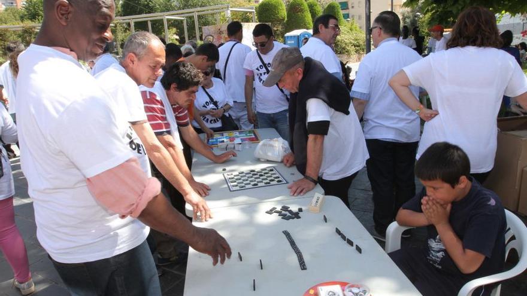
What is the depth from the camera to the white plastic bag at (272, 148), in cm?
278.3
